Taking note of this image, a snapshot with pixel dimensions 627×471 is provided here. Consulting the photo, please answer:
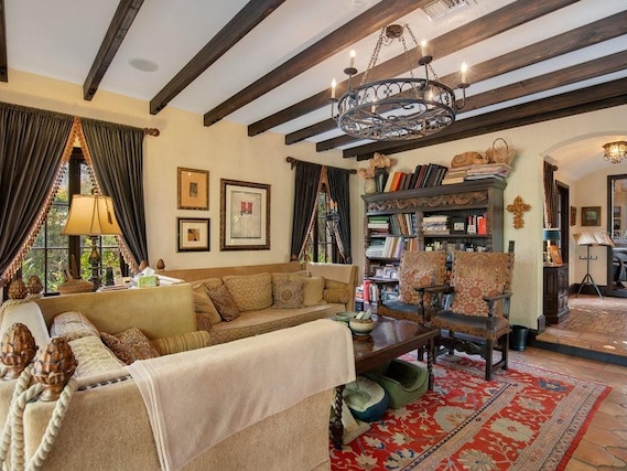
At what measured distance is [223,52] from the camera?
7.83 ft

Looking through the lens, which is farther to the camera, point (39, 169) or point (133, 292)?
point (39, 169)

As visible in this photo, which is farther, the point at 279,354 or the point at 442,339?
the point at 442,339

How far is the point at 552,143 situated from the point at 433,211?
58.4 inches

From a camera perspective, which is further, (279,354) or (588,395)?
(588,395)

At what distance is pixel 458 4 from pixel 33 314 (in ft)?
9.28

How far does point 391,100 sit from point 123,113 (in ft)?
9.35

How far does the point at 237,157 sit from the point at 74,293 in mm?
2561

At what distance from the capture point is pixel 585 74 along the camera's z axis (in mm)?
2859

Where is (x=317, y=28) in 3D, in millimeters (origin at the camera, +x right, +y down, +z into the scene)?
(29, -1374, 2344)

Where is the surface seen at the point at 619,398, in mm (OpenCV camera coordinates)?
(2374, 1264, 2742)

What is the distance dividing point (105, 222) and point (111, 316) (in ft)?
2.19

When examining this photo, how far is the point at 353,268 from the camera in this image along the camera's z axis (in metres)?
4.34

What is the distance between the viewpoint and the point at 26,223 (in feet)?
9.57

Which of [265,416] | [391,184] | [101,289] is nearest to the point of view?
[265,416]

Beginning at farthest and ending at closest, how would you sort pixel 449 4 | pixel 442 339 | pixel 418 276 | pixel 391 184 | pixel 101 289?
pixel 391 184, pixel 418 276, pixel 442 339, pixel 101 289, pixel 449 4

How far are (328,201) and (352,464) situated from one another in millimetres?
3918

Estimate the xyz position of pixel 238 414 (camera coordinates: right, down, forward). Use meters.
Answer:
(-0.23, 0.54, 1.07)

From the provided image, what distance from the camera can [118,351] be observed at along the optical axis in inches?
65.1

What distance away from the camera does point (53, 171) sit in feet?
9.98

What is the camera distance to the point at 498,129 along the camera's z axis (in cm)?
428

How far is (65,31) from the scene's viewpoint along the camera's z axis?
241 cm

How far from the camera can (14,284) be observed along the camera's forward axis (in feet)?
6.42
